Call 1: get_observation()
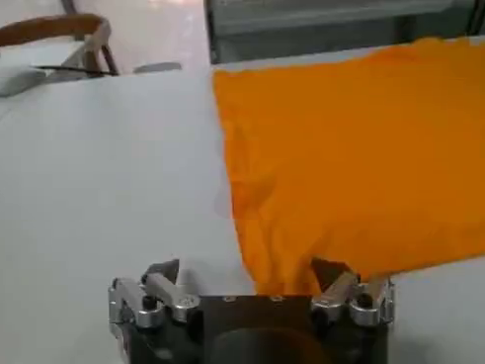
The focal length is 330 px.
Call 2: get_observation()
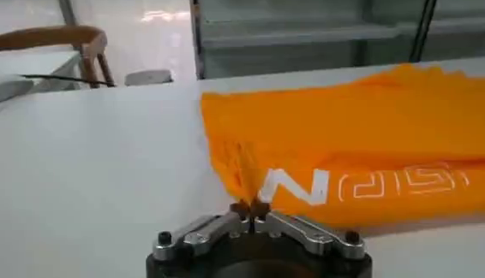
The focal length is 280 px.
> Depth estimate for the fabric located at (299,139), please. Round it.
around 33 cm
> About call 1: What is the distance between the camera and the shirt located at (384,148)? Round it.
around 34 cm
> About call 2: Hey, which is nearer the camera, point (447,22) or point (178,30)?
point (447,22)
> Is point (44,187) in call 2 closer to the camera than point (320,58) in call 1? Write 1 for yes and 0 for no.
1
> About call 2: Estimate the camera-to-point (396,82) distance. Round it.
around 50 cm
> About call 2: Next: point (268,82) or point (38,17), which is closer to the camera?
point (268,82)
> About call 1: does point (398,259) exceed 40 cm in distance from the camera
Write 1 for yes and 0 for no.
0
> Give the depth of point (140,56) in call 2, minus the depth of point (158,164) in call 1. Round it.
136 cm
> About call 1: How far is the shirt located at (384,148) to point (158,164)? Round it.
around 24 cm
